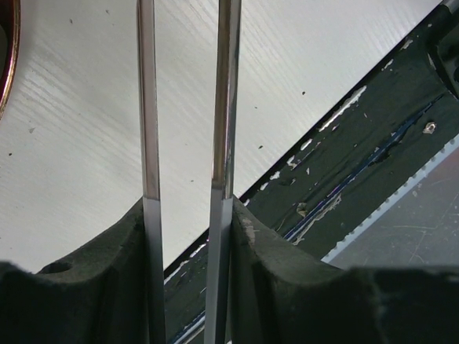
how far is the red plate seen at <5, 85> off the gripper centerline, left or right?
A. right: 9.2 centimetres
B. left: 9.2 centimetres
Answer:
B
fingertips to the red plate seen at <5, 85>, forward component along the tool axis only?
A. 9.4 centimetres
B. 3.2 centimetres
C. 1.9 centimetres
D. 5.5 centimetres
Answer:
D
